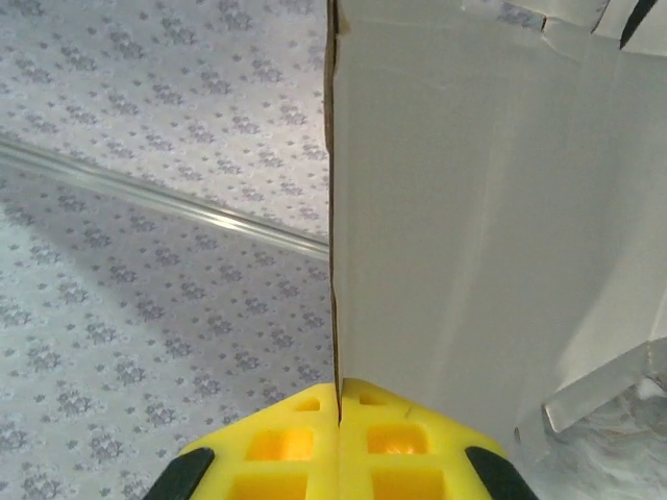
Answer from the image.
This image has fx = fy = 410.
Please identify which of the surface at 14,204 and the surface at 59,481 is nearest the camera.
The surface at 59,481, by the look of it.

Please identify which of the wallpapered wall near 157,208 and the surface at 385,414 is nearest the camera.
The surface at 385,414, by the look of it.

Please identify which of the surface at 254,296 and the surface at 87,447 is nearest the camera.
The surface at 87,447, by the look of it.

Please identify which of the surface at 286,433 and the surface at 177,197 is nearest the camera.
The surface at 286,433, by the look of it.

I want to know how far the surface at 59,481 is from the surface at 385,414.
Best guess: 715 mm.

